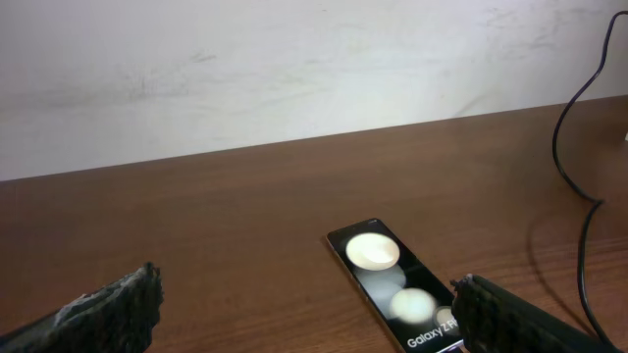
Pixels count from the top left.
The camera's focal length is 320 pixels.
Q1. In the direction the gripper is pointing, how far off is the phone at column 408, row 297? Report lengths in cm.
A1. 13.9 centimeters

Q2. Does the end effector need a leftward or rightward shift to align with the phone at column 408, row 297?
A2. right

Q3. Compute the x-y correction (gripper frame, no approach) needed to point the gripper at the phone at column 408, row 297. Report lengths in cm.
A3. right 8.5 centimeters; down 15.1 centimeters

